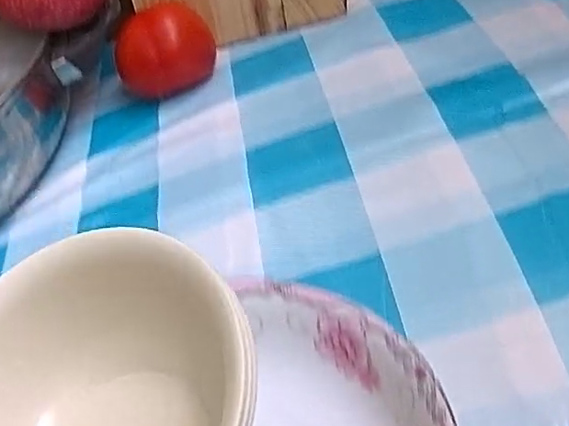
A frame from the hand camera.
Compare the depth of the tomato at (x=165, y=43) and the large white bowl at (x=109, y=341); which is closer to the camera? The large white bowl.
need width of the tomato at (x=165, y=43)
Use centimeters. 6.8 cm.
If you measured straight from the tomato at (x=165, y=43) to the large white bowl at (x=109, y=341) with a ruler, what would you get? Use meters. 0.301 m.
